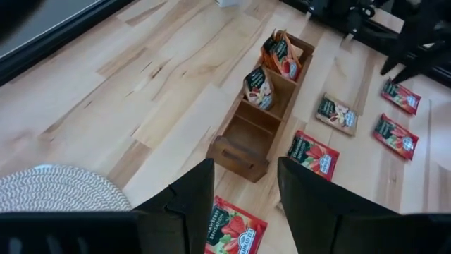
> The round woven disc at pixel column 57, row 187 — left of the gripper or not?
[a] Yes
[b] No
a
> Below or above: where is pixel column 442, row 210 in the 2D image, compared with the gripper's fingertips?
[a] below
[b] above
a
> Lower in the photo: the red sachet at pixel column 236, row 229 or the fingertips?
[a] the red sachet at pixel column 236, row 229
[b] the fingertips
a
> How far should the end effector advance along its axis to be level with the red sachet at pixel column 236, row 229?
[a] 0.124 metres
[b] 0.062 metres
a
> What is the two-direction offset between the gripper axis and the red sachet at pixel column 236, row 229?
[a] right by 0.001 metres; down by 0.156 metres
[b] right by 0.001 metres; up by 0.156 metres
a
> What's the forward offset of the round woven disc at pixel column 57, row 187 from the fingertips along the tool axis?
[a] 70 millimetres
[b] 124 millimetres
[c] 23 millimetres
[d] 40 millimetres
b
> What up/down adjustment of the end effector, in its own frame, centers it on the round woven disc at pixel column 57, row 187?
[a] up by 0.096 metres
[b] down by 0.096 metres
b
